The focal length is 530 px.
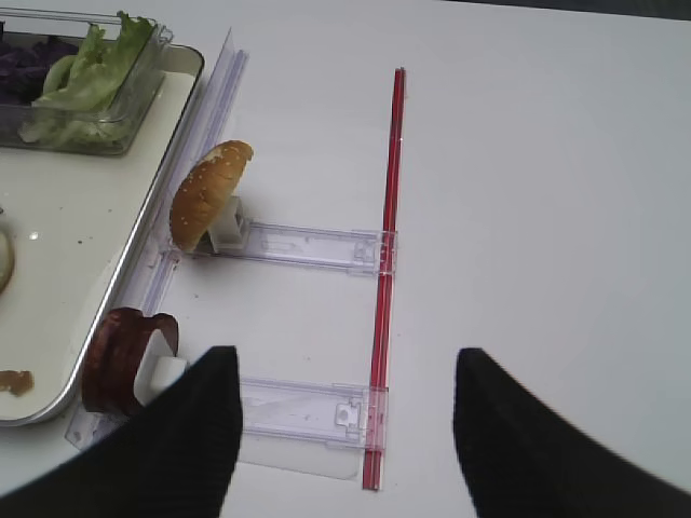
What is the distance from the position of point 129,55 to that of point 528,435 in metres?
0.48

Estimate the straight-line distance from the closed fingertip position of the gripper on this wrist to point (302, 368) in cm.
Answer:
23.9

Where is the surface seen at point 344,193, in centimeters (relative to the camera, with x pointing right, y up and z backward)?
(-0.3, 4.1, -44.0)

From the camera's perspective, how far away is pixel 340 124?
48.8 cm

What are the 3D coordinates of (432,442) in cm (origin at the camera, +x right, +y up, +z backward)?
(1.5, -3.5, -9.3)

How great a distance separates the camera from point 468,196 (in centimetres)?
44.3

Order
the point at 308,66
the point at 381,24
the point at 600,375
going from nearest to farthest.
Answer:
1. the point at 600,375
2. the point at 308,66
3. the point at 381,24

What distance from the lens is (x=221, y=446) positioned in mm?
78

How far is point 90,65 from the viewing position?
0.45 metres

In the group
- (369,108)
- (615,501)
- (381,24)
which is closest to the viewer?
(615,501)

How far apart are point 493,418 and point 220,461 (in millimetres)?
43

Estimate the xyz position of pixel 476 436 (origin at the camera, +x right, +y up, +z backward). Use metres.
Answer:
(0.019, -0.029, -0.081)

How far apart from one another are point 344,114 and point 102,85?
20.8cm

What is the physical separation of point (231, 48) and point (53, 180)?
222mm

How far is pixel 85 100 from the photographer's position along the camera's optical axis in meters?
0.43

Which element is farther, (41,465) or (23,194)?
(23,194)

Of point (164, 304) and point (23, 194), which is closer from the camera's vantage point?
point (164, 304)

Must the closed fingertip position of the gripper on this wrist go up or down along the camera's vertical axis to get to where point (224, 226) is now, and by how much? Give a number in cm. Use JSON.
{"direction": "up", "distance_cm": 4.5}

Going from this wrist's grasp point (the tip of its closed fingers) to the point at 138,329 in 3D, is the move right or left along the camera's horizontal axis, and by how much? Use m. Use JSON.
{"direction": "left", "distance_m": 0.120}

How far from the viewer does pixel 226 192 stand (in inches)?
13.64

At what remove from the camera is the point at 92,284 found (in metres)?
0.38

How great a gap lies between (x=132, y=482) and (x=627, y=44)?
25.60 inches

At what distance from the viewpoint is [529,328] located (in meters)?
0.37

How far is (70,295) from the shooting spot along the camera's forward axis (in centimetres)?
37.4

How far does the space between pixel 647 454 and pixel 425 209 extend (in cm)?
22.5

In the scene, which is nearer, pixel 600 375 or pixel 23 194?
pixel 600 375

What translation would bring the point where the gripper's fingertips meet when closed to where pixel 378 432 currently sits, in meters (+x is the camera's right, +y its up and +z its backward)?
(0.019, -0.085, -0.209)
